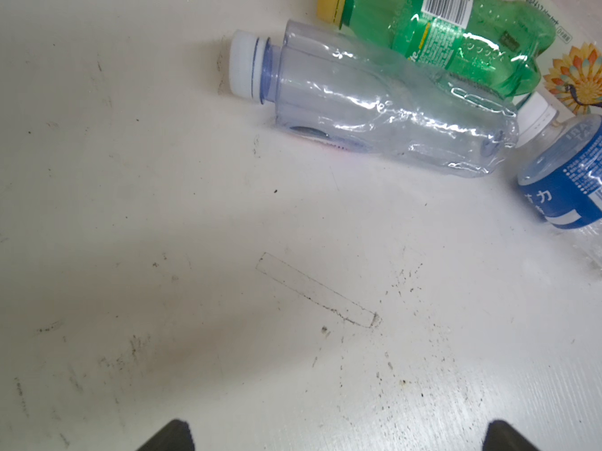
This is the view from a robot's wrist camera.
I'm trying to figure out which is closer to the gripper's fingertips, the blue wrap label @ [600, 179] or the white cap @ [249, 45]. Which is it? the white cap
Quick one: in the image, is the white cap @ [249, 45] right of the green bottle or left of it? left
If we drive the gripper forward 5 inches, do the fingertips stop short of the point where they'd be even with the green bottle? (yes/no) yes
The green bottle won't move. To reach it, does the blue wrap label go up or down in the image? up
